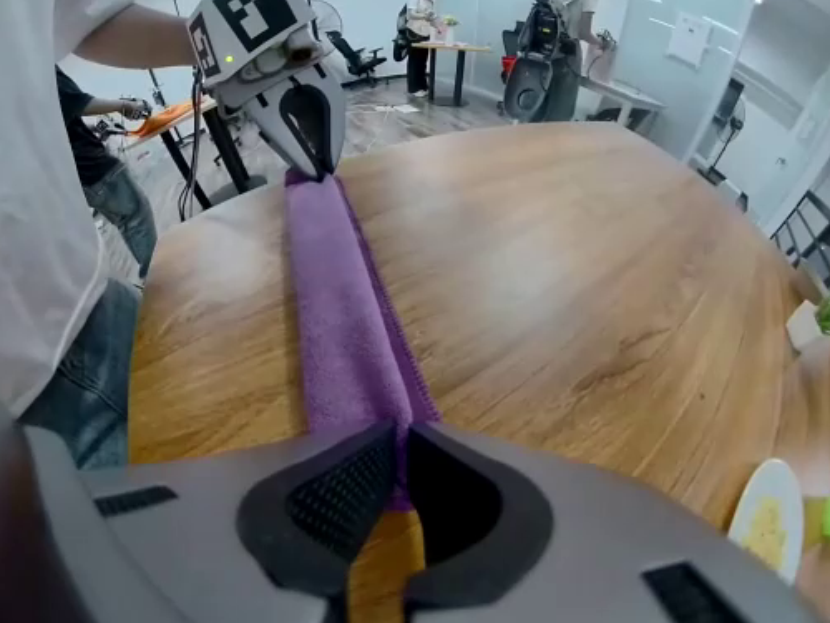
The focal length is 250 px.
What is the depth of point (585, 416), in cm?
11.8
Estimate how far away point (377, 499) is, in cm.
8.5
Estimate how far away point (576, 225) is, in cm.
21.3
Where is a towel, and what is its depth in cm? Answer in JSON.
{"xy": [364, 379], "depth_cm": 13.1}
